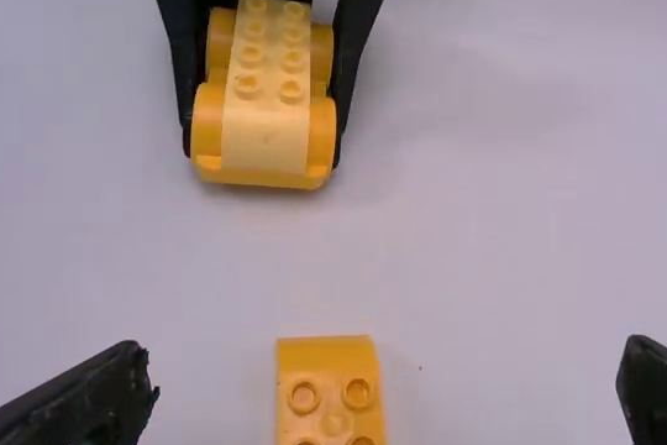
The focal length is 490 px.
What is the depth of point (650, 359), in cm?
8.4
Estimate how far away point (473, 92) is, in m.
0.271
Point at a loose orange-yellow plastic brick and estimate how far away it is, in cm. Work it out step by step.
Pixel: (331, 406)
Edge pixels: (276, 407), (383, 407)
Size in pixels = 383 - 276 = 107 px
Actual size: about 3.2 cm
Distance = focal length * actual size / size in pixels = 490 * 3.2 / 107 = 14.7 cm
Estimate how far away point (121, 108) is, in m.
0.219
